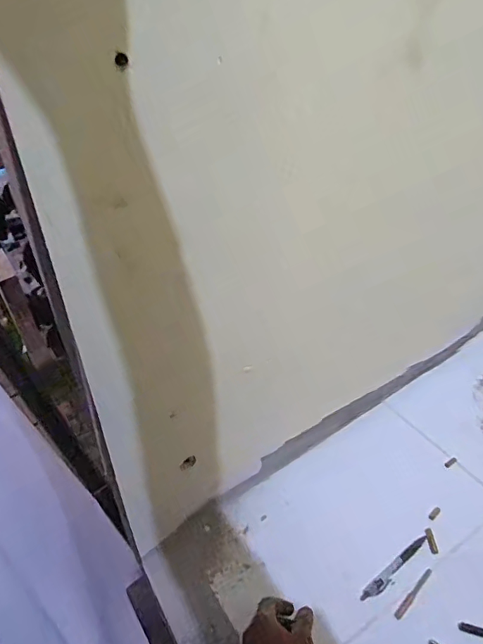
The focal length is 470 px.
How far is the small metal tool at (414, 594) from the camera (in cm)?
67.5
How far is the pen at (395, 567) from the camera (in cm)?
70.1
